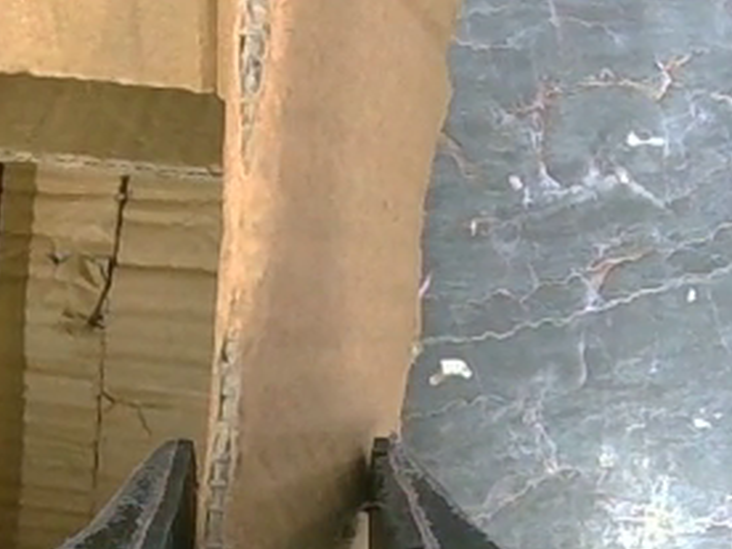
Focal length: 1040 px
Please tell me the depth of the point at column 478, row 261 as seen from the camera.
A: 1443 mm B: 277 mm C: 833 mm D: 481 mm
B: 277 mm
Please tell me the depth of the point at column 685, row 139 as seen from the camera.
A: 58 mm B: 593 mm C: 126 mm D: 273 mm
D: 273 mm
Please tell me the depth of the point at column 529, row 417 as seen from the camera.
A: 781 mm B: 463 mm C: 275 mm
C: 275 mm
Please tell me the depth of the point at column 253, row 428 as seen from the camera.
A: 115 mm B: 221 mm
A: 115 mm
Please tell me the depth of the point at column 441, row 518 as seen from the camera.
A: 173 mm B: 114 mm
B: 114 mm
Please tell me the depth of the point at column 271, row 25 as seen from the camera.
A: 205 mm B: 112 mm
B: 112 mm
